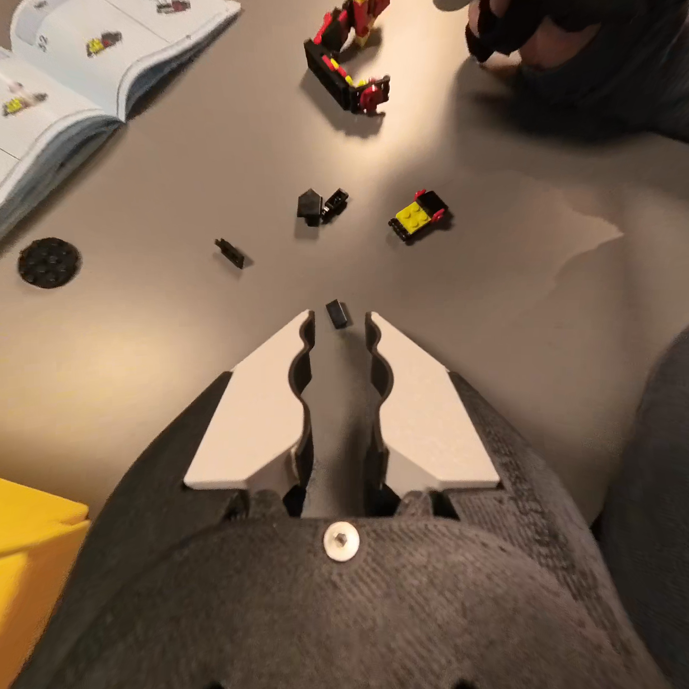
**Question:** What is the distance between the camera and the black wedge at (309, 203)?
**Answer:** 18.6 centimetres.

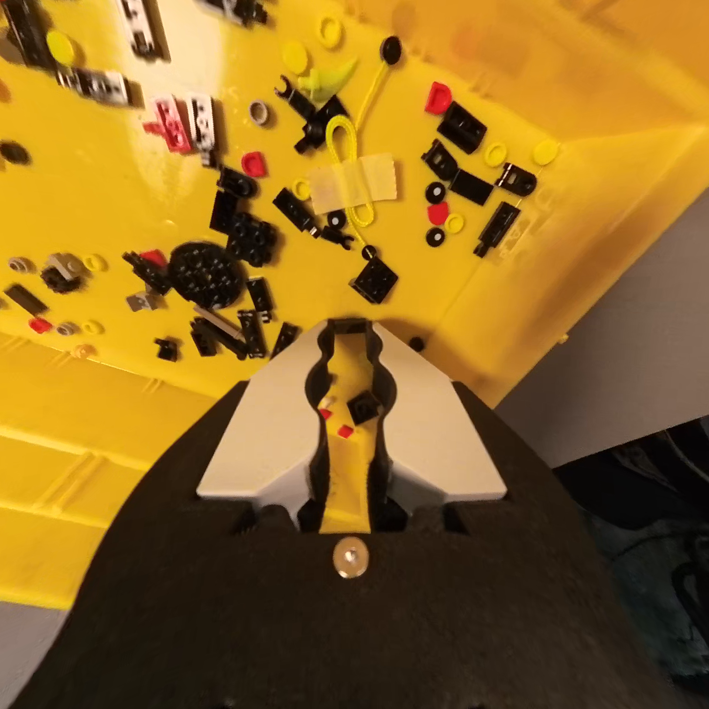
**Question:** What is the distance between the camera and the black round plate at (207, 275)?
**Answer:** 13.6 centimetres.

